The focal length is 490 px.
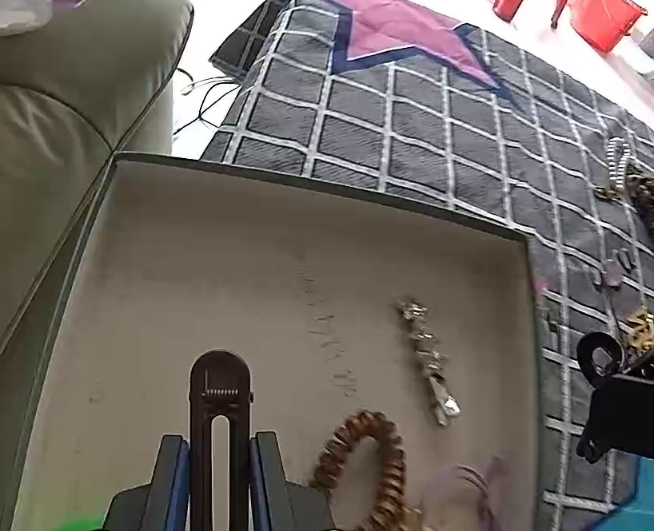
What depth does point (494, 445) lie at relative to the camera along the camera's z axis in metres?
0.222

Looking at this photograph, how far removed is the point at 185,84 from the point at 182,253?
0.991 meters

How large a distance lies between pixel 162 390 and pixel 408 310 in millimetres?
123

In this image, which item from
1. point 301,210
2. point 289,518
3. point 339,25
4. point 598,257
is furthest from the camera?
point 339,25

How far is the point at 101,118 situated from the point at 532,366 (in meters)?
0.393

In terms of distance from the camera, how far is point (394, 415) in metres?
0.216

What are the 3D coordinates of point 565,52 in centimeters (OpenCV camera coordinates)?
(100.5, -87.0, 171.1)

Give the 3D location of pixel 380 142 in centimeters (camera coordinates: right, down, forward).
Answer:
(3.6, -7.7, 30.3)

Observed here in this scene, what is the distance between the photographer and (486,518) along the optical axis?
204mm

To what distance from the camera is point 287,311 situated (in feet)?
0.743

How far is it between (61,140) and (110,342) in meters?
0.257

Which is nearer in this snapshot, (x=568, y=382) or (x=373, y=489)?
(x=373, y=489)

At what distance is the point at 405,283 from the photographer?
0.820 feet

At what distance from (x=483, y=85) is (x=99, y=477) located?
0.382 metres

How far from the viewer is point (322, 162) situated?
0.282 m

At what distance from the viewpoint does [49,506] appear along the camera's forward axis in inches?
6.13

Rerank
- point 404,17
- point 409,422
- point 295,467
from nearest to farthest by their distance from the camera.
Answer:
point 295,467 < point 409,422 < point 404,17

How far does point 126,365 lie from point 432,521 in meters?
0.154

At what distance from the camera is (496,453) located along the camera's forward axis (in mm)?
220

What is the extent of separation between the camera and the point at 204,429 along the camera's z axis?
0.385 ft

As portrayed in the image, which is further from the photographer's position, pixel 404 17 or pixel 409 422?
pixel 404 17

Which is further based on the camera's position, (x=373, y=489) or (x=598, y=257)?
(x=598, y=257)

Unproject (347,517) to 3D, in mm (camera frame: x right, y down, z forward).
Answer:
(12, 105, 189)
